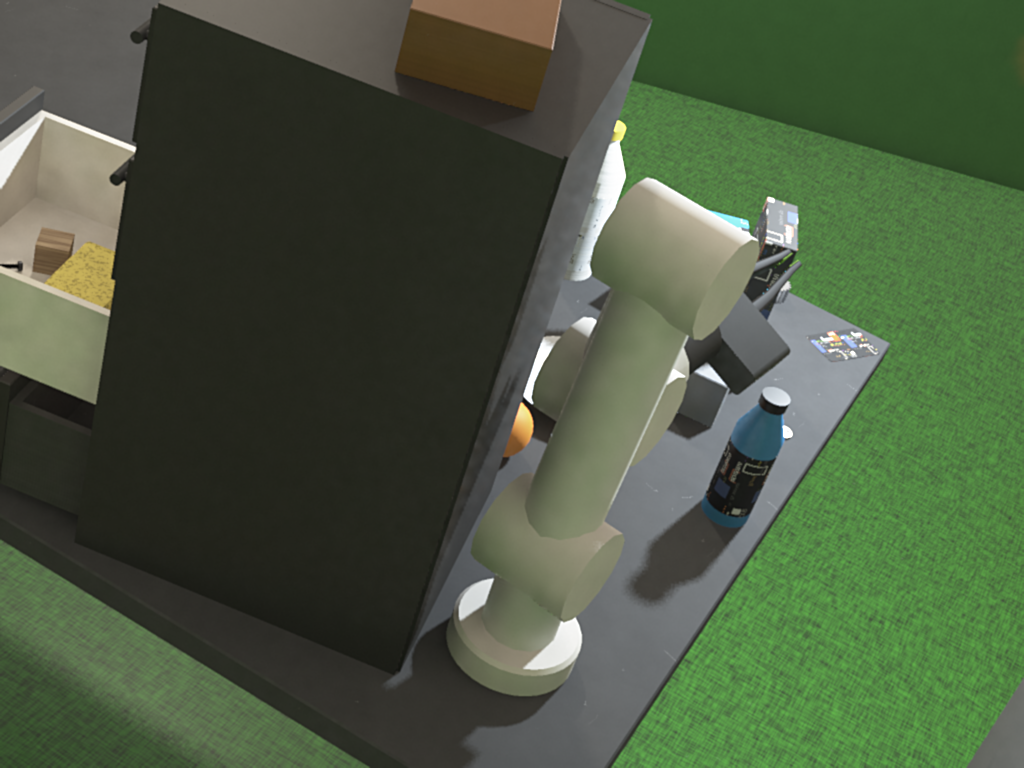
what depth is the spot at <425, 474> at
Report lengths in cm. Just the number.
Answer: 140
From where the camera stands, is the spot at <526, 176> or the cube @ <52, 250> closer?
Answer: spot at <526, 176>
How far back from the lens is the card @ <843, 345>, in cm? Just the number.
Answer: 218
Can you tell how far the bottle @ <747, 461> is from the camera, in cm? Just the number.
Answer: 177
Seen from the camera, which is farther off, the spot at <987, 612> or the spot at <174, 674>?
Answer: spot at <987, 612>
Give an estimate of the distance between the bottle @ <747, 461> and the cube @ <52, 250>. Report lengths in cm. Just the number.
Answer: 72
